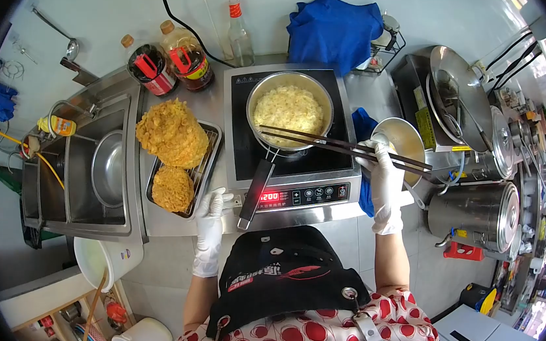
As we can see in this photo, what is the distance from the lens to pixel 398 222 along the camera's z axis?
31.4 cm

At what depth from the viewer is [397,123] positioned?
57.1 cm

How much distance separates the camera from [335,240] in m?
1.336

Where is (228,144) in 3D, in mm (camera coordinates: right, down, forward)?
(-116, -66, 509)

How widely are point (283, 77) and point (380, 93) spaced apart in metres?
0.555

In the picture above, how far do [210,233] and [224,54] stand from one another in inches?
23.64

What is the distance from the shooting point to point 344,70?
567 mm

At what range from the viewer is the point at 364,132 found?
60.2 centimetres

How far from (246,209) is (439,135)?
728 mm

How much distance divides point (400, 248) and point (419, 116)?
588 mm

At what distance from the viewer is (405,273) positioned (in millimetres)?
312

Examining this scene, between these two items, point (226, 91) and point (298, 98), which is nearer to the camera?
point (298, 98)

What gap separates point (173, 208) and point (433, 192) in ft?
5.613

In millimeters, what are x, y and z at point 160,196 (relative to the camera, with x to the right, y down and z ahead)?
(-342, 77, 539)

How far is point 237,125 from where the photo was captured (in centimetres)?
51.7

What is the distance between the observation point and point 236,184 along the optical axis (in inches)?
19.69

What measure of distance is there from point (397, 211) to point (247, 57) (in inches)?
25.98

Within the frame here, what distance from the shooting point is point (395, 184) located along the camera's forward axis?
0.302 meters

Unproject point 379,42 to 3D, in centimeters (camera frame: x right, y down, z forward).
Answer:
(33.7, -41.4, 48.1)
